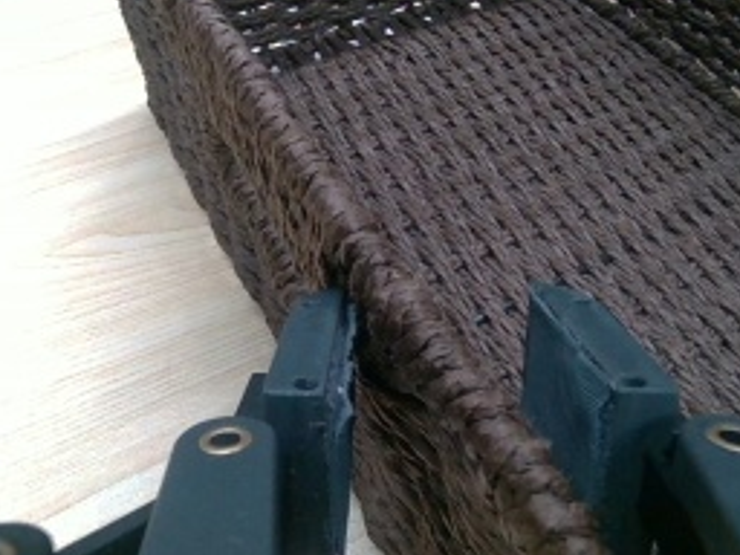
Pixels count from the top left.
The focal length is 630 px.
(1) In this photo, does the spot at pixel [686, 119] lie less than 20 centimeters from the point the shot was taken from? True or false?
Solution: False
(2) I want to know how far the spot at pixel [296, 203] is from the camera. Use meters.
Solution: 0.119 meters
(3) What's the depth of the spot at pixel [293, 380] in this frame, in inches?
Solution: 3.0 inches
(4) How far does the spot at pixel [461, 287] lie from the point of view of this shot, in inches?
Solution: 8.8 inches
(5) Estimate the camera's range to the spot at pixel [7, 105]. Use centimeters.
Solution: 31.0 centimeters
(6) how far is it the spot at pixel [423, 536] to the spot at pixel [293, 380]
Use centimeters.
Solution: 5.1 centimeters
